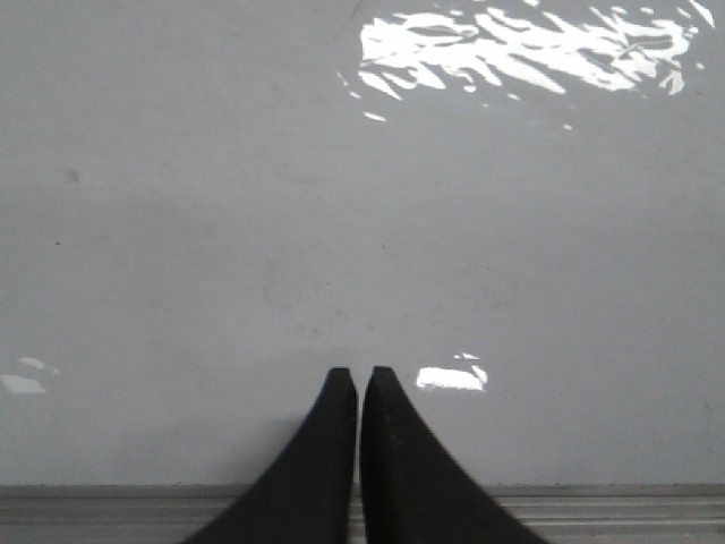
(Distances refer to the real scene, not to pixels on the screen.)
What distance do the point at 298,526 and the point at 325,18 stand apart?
0.465ft

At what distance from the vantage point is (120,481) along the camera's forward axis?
0.15 meters

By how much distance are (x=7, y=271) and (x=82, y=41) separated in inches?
2.69

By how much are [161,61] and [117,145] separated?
0.090 feet

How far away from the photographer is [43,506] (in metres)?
0.15

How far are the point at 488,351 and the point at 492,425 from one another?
0.02 m

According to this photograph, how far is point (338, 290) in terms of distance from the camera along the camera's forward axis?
15.8cm

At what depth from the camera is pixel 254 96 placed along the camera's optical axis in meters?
0.16

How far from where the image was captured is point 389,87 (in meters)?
0.16

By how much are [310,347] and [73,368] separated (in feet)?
0.21

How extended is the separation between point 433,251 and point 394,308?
0.02 metres

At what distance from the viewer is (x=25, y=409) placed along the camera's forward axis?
5.98 inches

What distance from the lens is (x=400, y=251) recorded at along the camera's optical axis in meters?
0.16

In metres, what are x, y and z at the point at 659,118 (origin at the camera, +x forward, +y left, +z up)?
(0.164, -0.086, 0.038)

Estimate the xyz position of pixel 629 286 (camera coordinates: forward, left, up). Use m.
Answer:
(0.159, -0.075, -0.010)

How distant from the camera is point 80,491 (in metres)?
0.15

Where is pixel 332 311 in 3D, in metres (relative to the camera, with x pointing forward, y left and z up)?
(0.157, 0.009, -0.017)

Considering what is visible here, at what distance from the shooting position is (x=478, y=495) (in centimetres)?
7.2
